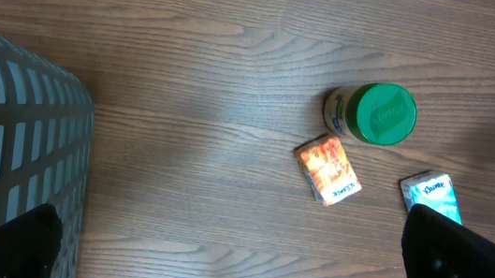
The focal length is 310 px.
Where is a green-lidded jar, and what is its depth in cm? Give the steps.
Pixel: (371, 110)
Opposite edges: (324, 114), (416, 114)
Apparent size = 416 - 324 = 92 px
Actual size: about 9.8 cm
Depth = focal length * actual size / apparent size = 310 * 9.8 / 92 = 33.0 cm
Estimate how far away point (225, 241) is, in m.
0.395
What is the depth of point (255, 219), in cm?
39.5
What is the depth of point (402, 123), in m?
0.311
